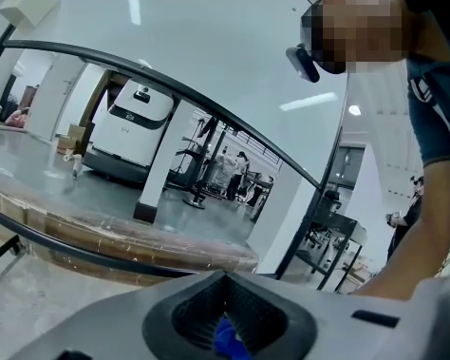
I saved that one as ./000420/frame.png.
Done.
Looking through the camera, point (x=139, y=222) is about 2 feet away.
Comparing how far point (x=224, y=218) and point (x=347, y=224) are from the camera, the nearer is point (x=347, y=224).
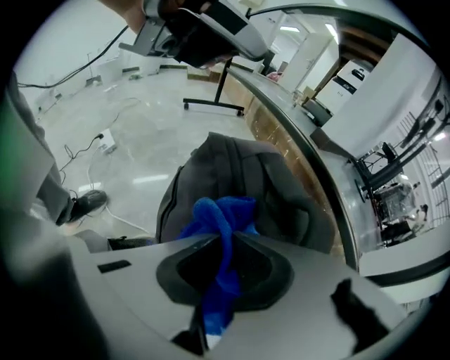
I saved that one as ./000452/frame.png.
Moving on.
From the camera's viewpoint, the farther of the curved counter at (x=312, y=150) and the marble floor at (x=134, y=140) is the marble floor.
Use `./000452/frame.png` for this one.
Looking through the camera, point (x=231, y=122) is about 3 feet away.
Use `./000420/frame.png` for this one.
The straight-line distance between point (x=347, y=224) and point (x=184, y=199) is 5 feet.
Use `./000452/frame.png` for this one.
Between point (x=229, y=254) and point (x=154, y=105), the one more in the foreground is point (x=229, y=254).
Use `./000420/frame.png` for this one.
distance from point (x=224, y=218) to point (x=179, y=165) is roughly 6 feet
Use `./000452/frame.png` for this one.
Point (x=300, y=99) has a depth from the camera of 3 feet.
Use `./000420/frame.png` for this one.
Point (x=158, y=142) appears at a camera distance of 4 feet.
